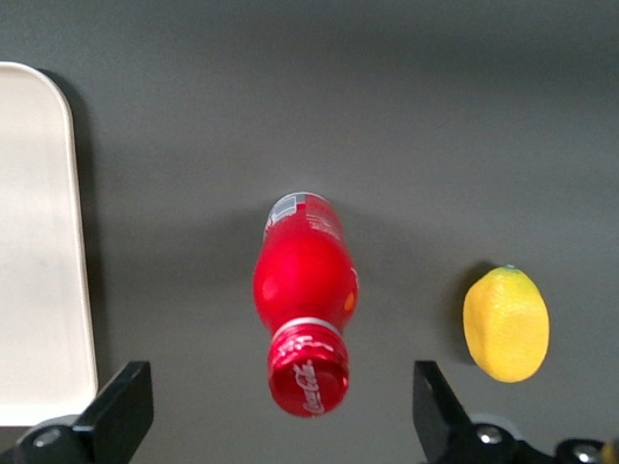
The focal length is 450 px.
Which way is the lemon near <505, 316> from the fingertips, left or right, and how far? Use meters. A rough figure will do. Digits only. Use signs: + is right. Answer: 0.14
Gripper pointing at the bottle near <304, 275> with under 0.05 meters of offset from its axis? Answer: Yep
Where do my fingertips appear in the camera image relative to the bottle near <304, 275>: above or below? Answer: Below
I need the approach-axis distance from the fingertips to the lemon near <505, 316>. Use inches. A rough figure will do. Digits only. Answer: 6
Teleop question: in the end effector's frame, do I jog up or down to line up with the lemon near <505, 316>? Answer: down
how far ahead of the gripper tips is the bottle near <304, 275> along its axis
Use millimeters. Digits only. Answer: 38
